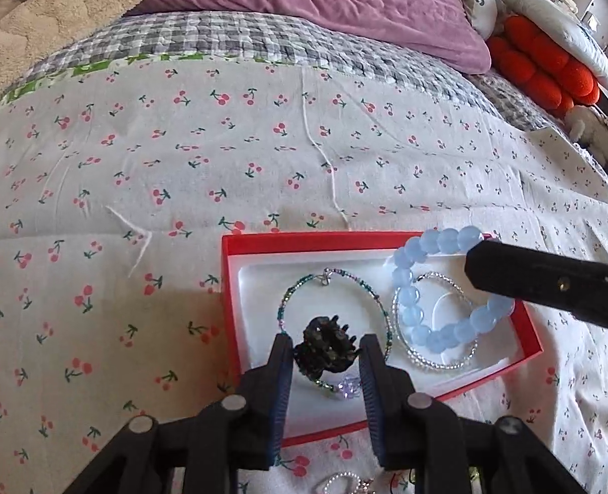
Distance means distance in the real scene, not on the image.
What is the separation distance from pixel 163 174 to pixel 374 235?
0.469 feet

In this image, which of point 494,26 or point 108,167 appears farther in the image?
point 494,26

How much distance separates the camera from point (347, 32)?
45.3 cm

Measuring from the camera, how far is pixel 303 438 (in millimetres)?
99

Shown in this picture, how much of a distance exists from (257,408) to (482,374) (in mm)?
131

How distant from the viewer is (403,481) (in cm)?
13.4

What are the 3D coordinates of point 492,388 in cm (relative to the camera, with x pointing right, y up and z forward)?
(13.7, -10.3, 17.9)

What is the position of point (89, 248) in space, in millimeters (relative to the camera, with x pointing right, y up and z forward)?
(-136, 1, 163)

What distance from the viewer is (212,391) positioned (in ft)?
0.452

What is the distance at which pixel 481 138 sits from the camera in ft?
1.201

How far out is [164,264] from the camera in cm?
16.9

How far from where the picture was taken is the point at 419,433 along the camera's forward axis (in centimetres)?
6.4

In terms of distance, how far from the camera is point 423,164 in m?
0.279

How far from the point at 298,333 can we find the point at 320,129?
0.712 feet

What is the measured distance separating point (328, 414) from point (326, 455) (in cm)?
4.3

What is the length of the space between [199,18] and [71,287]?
35.9 centimetres

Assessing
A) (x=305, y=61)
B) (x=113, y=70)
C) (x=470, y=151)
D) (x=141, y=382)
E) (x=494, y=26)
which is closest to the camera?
(x=141, y=382)

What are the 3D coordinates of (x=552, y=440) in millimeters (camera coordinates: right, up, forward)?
(184, -142, 139)

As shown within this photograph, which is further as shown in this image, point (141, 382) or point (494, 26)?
point (494, 26)

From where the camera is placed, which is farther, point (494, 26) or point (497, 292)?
point (494, 26)

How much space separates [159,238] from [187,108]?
0.135 metres

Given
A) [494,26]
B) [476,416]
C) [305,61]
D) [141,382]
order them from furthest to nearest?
[494,26] > [305,61] > [476,416] > [141,382]

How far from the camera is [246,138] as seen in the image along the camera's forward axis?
25.0 cm
